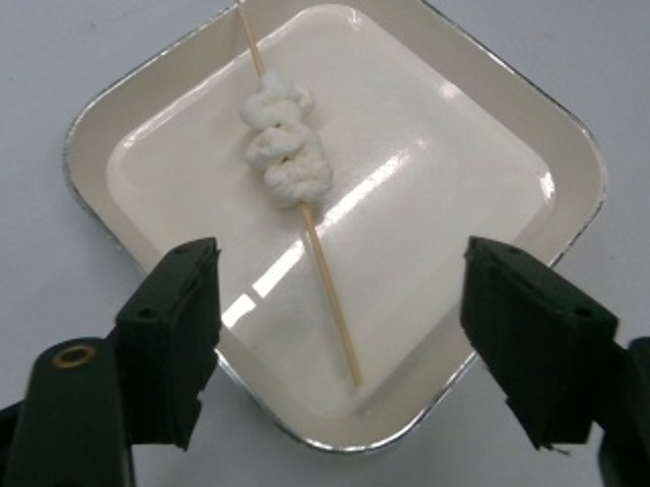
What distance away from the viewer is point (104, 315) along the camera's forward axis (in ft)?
0.470

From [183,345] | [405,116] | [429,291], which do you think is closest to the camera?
[183,345]

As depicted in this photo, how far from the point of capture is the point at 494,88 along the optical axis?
0.178 m

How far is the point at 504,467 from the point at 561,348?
0.093 m

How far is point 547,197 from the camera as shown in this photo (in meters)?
0.175

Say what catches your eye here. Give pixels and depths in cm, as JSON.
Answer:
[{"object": "white tray", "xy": [565, 161], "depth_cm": 17.3}]

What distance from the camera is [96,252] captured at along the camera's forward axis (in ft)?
0.493

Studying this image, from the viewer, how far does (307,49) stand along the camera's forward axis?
186 mm

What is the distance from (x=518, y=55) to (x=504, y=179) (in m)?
0.066

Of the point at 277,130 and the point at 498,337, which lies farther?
the point at 277,130

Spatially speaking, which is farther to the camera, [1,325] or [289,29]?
[289,29]

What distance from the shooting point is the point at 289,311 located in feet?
0.491

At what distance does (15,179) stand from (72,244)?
0.036 m

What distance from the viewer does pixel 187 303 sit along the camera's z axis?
2.88 inches

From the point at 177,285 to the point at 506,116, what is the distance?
0.510ft

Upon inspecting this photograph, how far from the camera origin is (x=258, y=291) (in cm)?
15.1

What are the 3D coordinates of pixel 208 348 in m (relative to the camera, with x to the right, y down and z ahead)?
(-0.023, 0.021, 0.085)

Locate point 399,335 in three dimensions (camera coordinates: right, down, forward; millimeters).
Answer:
(25, 31, 151)
